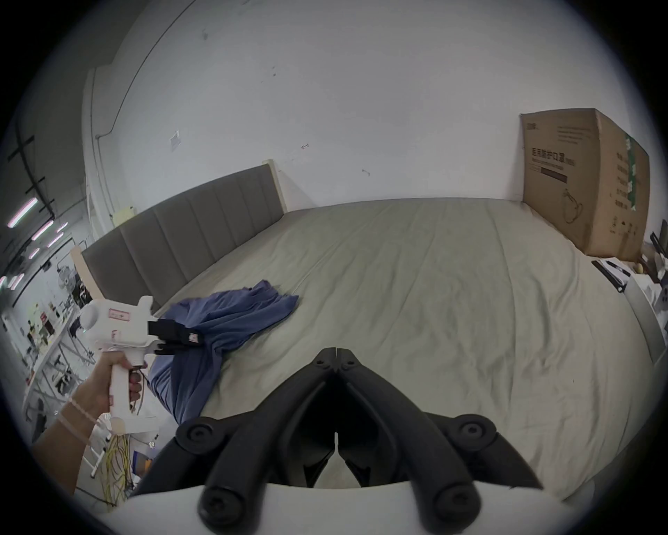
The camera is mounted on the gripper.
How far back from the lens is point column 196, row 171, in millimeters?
1405 mm
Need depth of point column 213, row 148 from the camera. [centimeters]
122.6 cm
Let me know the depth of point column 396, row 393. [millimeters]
65 mm
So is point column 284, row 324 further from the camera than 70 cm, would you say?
nope
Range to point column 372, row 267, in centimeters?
49.0 cm
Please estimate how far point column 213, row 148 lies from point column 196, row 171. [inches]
13.8 in
